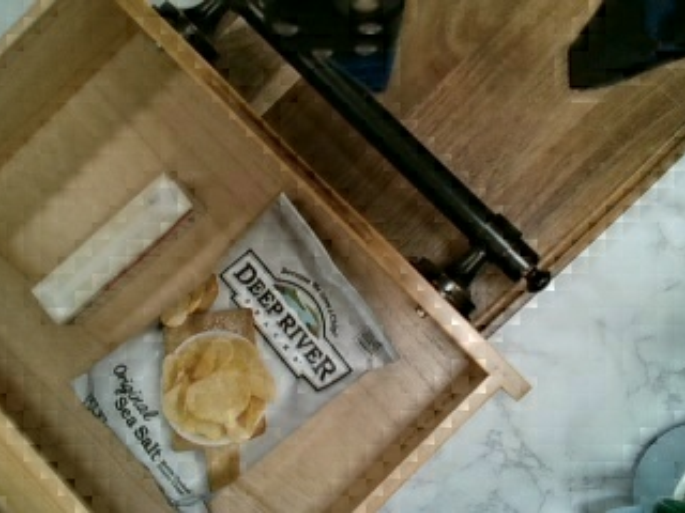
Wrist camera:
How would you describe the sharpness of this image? Somewhat soft, with visible compression artifacts
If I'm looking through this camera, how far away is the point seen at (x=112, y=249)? 0.431 metres
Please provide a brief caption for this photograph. Items inside an open wooden drawer
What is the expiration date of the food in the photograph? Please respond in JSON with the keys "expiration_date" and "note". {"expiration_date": null, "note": "The expiration date cannot be determined from the photograph."}
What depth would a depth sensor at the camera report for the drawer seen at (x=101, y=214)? 0.469 metres
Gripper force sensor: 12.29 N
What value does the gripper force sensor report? 12.29 N
